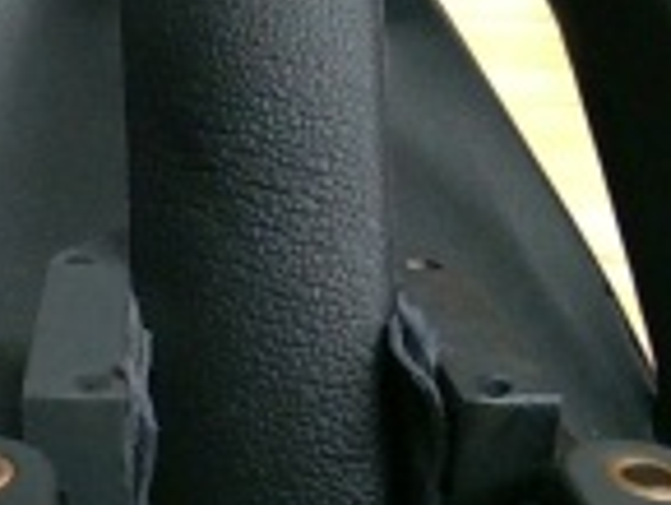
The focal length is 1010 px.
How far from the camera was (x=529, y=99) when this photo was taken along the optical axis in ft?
0.776

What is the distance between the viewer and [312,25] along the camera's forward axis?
0.268 feet

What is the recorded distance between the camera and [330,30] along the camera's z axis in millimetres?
82

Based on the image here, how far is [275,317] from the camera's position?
0.258 feet

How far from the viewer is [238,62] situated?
8.0 cm

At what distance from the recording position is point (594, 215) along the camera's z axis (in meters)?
0.234

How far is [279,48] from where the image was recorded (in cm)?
8.1
